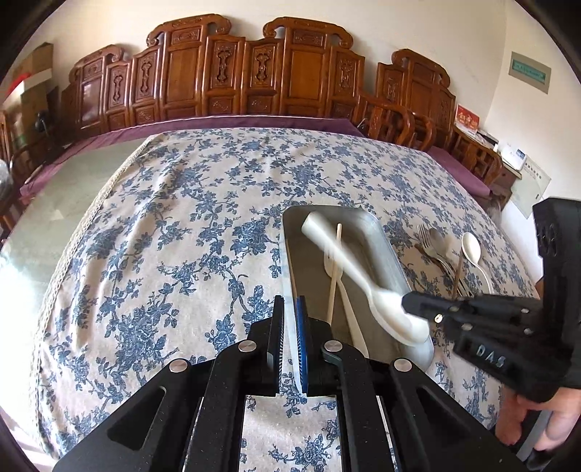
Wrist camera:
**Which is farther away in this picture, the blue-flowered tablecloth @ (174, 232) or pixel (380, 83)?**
Pixel (380, 83).

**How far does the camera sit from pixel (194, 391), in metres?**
0.063m.

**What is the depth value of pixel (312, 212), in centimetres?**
27.5cm.

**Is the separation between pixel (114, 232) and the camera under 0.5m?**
Yes.

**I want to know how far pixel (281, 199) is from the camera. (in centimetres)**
35.9cm.

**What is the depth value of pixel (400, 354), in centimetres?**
20.1cm.

